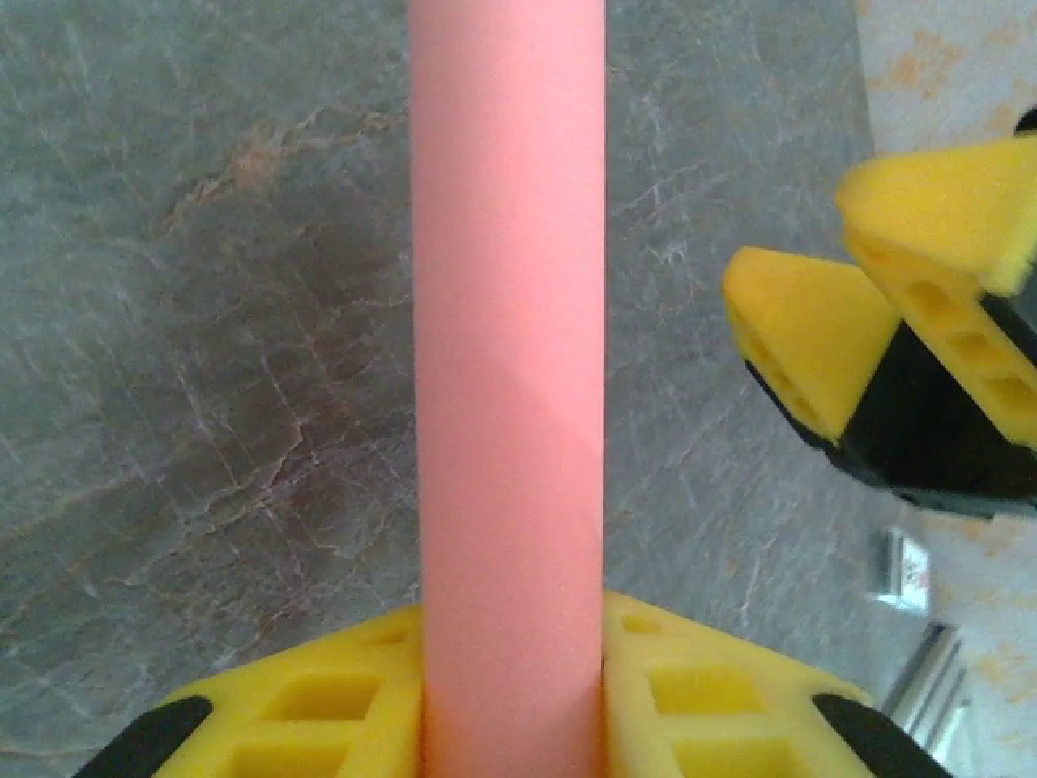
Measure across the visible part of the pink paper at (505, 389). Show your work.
Physical span ~ 2.1 cm
Endpoints: (417, 389), (601, 389)
Span in pixels = 601 - 417 = 184 px
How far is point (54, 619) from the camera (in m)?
0.14
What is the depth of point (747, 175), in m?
0.38
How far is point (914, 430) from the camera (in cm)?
19.4
